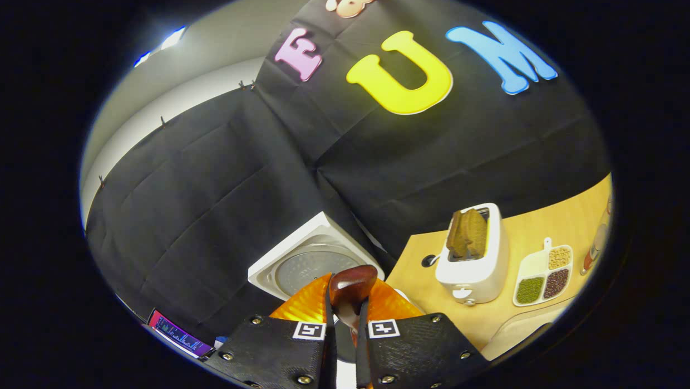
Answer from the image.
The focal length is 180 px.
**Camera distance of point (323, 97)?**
60.3 cm

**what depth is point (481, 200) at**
47.0 cm

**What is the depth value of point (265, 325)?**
5.7 cm

